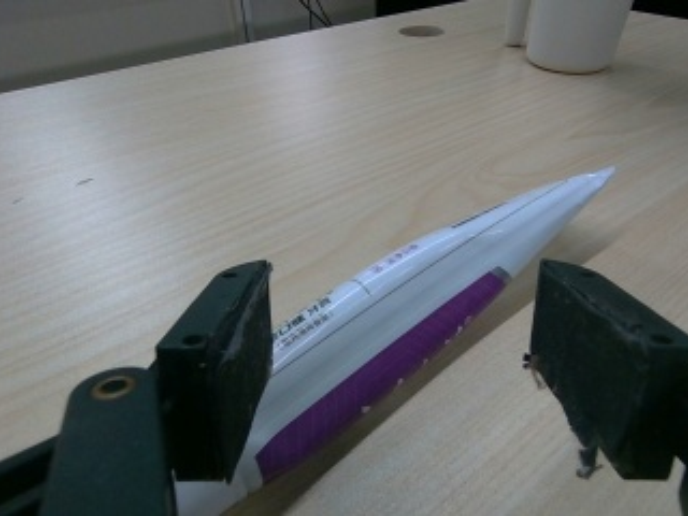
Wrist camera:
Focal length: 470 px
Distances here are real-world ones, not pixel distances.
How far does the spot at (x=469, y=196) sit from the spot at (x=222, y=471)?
7.6 inches
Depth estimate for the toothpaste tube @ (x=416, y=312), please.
5.7 inches
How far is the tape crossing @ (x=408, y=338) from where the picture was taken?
The camera can't see the tape crossing from here.
